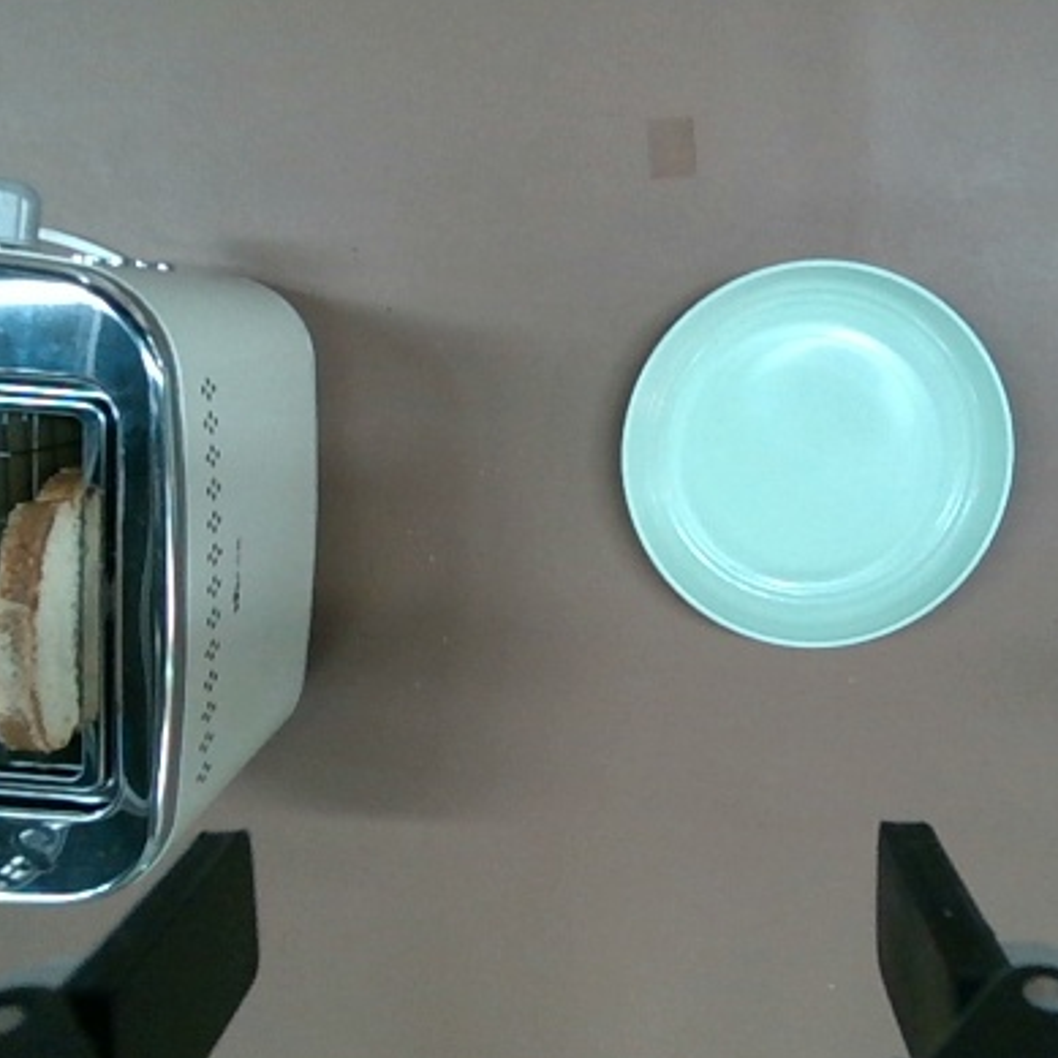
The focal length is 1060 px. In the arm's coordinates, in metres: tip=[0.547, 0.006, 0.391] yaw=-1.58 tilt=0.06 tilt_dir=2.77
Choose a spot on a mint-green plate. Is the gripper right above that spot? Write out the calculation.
Mint-green plate: pixel (820, 452)
Spot straight below the gripper: (635, 468)
Offset right in the picture ~ 0.096 m
Offset up in the picture ~ 0.004 m
Picture right, in the arm's axes = (cos(yaw), sin(yaw)) = (cos(-1.58), sin(-1.58)) = (-0.009, -1.000)
Picture up, in the arm's axes = (-sin(yaw), cos(yaw)) = (1.000, -0.009)
Move = offset right * picture right + offset up * picture up = 0.096 * (-0.009, -1.000) + 0.004 * (1.000, -0.009) = (0.003, -0.096) m
New position = tip + move = (0.547, 0.006) + (0.003, -0.096) = (0.550, -0.090) m
Distance to move = sqrt(0.003**2 + (-0.096)**2) = 0.096 m
Lined up (within 0.02 m)? 0.096 >= 0.02, so no
